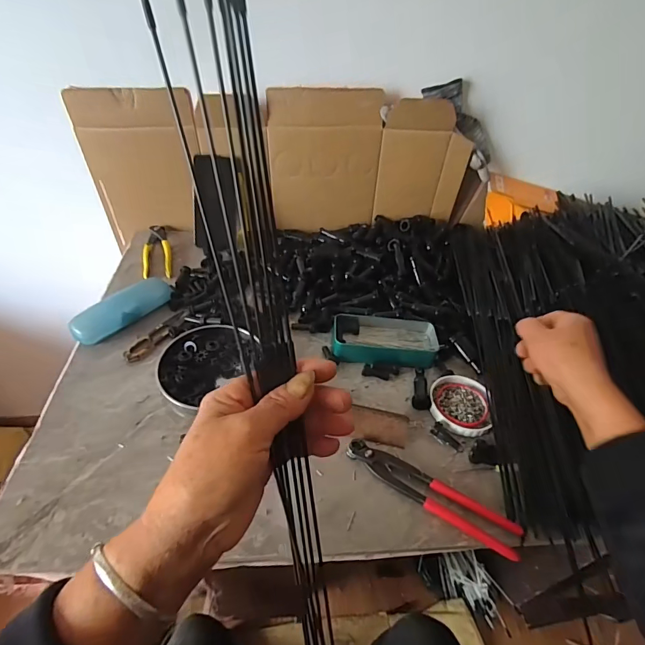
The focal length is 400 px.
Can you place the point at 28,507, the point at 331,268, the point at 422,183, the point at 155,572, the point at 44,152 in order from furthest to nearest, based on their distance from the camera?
the point at 44,152
the point at 422,183
the point at 331,268
the point at 28,507
the point at 155,572

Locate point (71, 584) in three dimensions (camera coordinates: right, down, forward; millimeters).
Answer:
(-130, 136, 209)

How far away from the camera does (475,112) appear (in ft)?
2.40

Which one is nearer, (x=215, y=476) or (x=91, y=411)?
(x=215, y=476)

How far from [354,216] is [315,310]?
0.951ft

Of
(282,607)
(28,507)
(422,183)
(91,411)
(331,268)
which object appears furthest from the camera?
(282,607)

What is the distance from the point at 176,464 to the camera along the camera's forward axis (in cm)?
22.5

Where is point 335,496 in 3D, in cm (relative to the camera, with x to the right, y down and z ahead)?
(1.5, 19.2, 44.6)

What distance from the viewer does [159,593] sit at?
0.21 metres

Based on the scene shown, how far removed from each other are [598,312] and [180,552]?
60.8 cm

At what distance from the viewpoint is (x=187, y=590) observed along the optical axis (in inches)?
8.83

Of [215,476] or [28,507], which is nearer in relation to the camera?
[215,476]

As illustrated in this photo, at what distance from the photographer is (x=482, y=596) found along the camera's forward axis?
1031mm

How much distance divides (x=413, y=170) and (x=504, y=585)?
99.5cm

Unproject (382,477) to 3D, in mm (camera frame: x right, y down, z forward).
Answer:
(68, 176, 460)

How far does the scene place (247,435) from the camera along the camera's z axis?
0.23 m

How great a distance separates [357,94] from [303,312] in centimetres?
37.9

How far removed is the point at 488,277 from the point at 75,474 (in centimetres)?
65.2

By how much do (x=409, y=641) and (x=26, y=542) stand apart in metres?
0.48

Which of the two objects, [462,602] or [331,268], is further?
[462,602]

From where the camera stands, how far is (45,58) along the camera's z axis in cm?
144.7

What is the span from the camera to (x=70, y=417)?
48.3 cm

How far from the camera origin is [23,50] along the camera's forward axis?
55.08 inches
